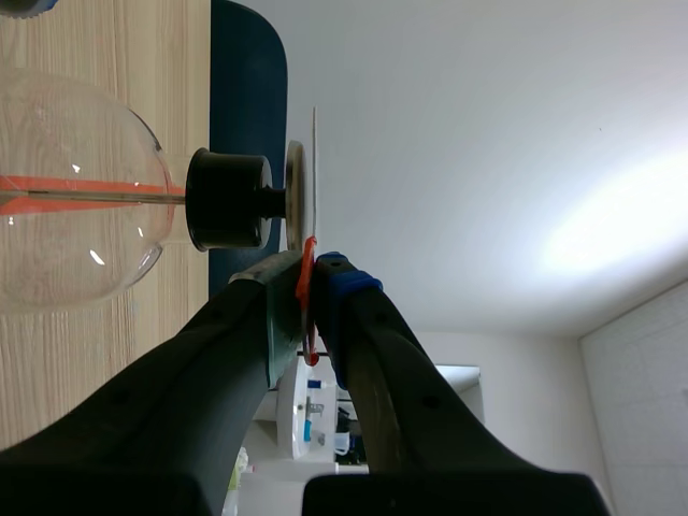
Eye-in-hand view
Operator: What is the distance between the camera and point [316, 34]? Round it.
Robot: About 37 inches
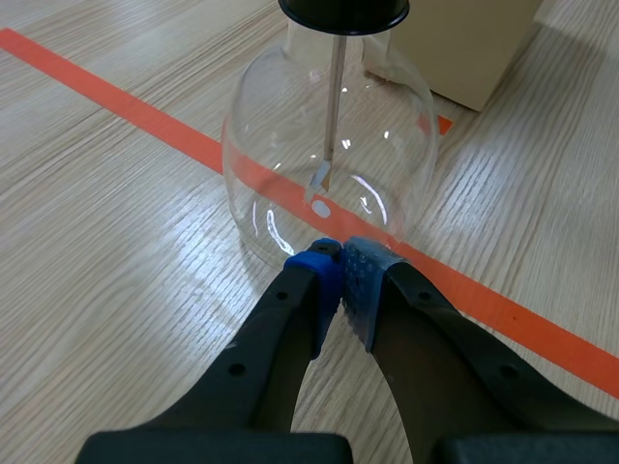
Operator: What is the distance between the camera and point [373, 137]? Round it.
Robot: About 5 inches
